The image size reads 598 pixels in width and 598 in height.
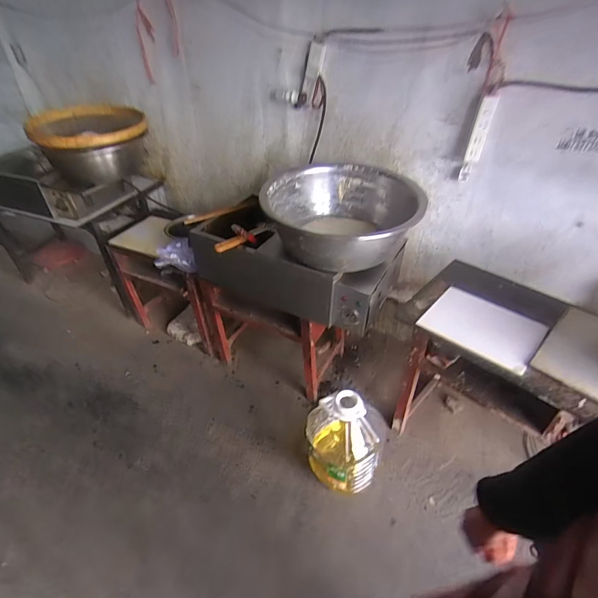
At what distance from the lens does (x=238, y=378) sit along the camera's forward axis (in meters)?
1.756

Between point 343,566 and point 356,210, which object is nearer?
point 343,566

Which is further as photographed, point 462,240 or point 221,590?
point 462,240

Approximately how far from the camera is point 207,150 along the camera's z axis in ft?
5.470

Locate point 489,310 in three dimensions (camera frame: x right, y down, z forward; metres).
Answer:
(0.588, 0.035, 1.162)

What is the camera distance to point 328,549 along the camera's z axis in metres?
1.210

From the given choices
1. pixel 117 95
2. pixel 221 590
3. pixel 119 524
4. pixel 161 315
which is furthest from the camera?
pixel 161 315

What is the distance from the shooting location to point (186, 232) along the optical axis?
155.1cm

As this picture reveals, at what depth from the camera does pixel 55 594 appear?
45.75 inches

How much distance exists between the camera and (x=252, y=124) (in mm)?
1520

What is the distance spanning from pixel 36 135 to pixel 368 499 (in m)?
1.733

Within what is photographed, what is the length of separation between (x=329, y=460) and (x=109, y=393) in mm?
1054

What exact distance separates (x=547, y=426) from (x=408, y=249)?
796 millimetres

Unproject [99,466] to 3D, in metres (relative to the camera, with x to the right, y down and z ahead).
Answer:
(-0.778, 0.650, 1.461)

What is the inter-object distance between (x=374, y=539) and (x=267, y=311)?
85.3 centimetres

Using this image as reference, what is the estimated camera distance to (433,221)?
1438 millimetres

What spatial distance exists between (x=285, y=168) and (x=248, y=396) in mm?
1030

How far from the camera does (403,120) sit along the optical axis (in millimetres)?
1344

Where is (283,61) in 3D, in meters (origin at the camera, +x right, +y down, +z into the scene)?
(-0.055, -0.863, 1.366)

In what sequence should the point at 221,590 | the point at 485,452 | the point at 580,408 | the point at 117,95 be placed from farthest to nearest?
the point at 117,95 > the point at 485,452 > the point at 221,590 > the point at 580,408

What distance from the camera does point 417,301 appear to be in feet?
3.983

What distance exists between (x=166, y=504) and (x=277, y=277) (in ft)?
2.941

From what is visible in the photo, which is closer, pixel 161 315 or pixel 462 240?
pixel 462 240
